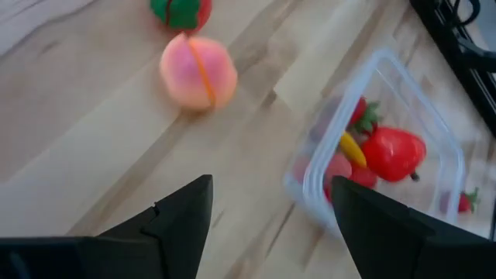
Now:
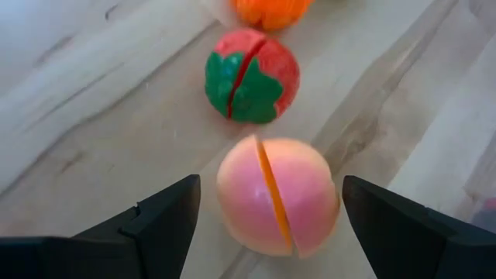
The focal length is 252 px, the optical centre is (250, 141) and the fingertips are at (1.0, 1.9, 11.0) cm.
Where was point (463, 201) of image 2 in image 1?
[319, 100]
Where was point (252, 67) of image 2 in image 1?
out of view
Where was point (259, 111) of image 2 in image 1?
[186, 19]
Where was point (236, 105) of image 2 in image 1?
[172, 12]
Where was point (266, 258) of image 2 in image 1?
[194, 122]
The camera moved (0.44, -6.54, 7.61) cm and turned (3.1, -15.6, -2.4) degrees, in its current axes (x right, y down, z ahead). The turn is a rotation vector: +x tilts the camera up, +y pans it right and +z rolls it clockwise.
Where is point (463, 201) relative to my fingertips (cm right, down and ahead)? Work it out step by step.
Match in image 1: (319, 100)
Lens distortion: small
Corrected for the turn = (319, 100) rotated by (-3.1, 15.6, 2.4) degrees = (402, 115)
Shift in y = 115 - 201 = -86 px
Pixels from centre = 115 - 141 = -26 px
Depth = (focal length × move down - pixels from centre × move ahead) / shift = (252 × (-6.54) - (-26) × 7.61) / (-86) = (-1648.08 - (-197.86)) / (-86) = -1450.22 / (-86) = 16.9 cm
Right of the camera ≈ 14.6 cm
Down from the camera ≈ 4.1 cm
From the fingertips = (right, down, depth) - fingertips = (14.6, 4.1, 16.9) - (1.0, 1.9, 11.0) = (13.6, 2.2, 5.9) cm
Would closing now pinch that exact spot? no
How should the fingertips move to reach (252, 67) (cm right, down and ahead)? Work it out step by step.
Match in image 1: out of view, so can't triangulate
Estimated depth ≈ 10.3 cm
Right of the camera = (x - centre x) × depth / focal length = (252 - 250) × 10.3 / 252 = 0.1 cm
Down from the camera = (y - centre y) × depth / focal length = (67 - 141) × 10.3 / 252 = -3.0 cm
From the fingertips = (right, down, depth) - fingertips = (0.1, -3.0, 10.3) - (1.0, 1.9, 11.0) = (-0.9, -4.9, -0.7) cm
Would closing now pinch that exact spot? no
